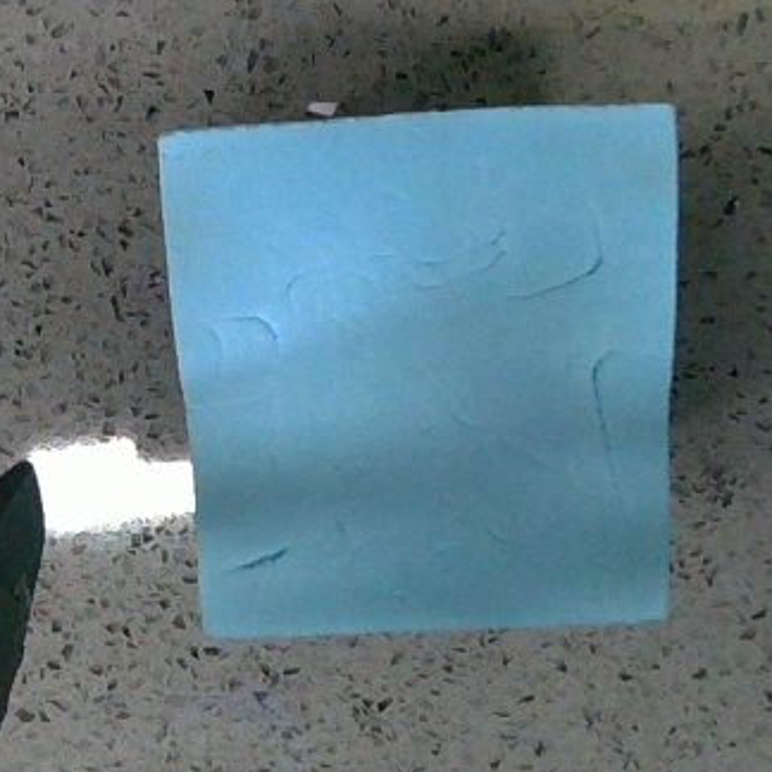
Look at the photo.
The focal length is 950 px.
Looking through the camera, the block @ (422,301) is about 10.6cm away.
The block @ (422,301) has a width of 5.5cm.
